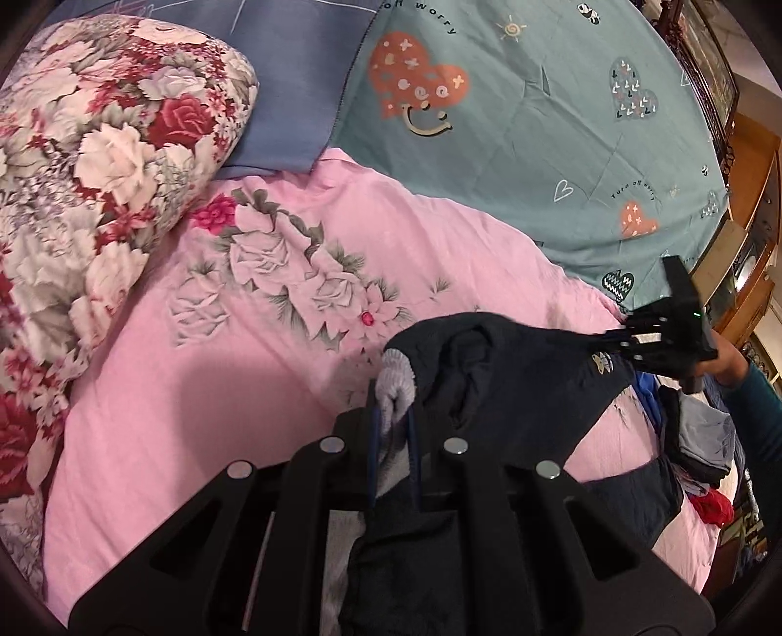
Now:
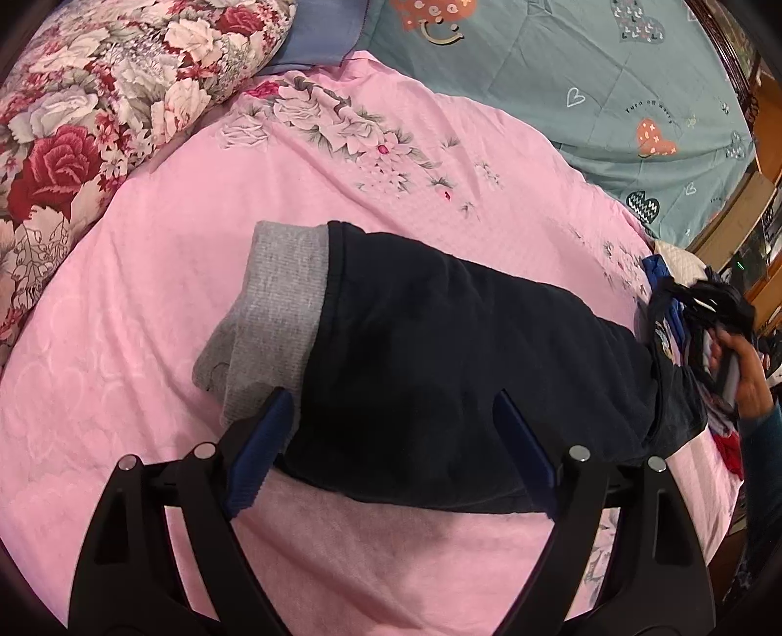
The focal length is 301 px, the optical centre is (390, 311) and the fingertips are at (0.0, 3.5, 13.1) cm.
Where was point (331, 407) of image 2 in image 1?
out of view
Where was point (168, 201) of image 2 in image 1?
[129, 446]
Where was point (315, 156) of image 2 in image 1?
[288, 349]
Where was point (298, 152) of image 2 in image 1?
[267, 346]
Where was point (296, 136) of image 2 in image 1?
[262, 311]
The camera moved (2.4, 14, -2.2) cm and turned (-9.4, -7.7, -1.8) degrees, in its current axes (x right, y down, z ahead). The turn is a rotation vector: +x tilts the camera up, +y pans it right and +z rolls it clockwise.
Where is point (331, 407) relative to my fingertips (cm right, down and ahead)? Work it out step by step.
Match in image 1: out of view, so can't triangulate
Estimated depth ≈ 10.9 cm
Right of the camera ≈ -2.2 cm
Down from the camera ≈ 3.7 cm
Offset = (right, down, depth) - fingertips = (-2.2, 3.7, 10.9) - (0.0, 3.5, 13.1) = (-2.2, 0.2, -2.2) cm
Between the fingers? maybe
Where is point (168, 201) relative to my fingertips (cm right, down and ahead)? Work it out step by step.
Match in image 1: (129, 446)
Lens distortion: too large to triangulate
Estimated depth ≈ 17.1 cm
Right of the camera ≈ -16.9 cm
Down from the camera ≈ -8.3 cm
Offset = (right, down, depth) - fingertips = (-16.9, -8.3, 17.1) - (0.0, 3.5, 13.1) = (-16.9, -11.8, 4.0) cm
Between the fingers? no
